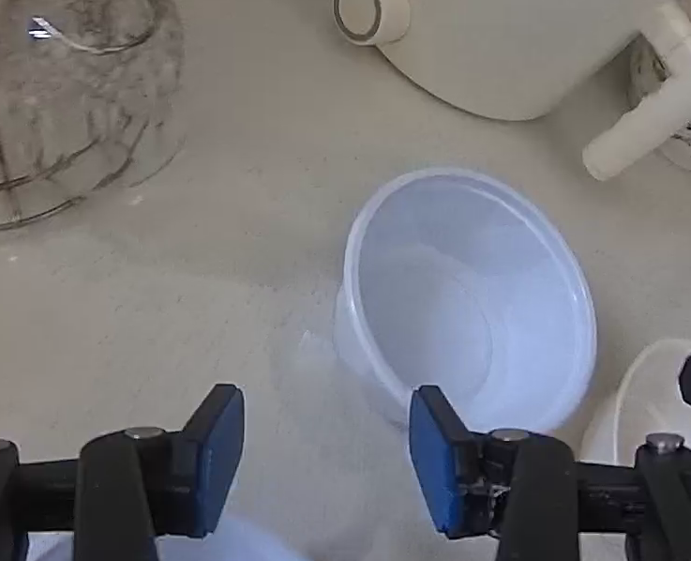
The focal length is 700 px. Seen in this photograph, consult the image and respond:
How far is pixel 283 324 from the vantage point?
28.8 centimetres

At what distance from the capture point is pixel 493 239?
0.319m

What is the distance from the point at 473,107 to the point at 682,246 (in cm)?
17.4

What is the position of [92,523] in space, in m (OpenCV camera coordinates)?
(-0.030, 0.029, 0.076)

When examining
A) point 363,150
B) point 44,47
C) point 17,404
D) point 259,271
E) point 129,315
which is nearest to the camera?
point 44,47

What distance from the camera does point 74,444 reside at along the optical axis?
0.772ft

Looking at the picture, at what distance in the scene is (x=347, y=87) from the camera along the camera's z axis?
356mm

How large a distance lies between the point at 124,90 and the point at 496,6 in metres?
0.188

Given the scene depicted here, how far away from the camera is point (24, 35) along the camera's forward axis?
0.646ft

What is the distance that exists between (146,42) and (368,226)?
0.356 feet

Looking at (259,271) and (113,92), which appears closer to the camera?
(113,92)

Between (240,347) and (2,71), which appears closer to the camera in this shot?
(2,71)

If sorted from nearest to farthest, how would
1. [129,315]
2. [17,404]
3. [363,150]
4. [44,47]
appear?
[44,47] → [17,404] → [129,315] → [363,150]

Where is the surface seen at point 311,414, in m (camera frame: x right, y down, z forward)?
(-0.013, 0.054, 0.278)

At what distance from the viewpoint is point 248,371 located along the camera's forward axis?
274mm

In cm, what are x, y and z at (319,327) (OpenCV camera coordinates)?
(-1.1, 2.0, 29.5)

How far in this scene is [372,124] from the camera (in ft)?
1.157

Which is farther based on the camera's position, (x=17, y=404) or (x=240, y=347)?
(x=240, y=347)

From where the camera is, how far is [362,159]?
1.116 feet

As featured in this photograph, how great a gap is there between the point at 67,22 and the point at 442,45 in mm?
203

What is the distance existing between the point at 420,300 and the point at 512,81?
131mm

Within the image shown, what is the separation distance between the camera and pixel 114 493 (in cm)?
8.3

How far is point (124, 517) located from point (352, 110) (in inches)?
11.69
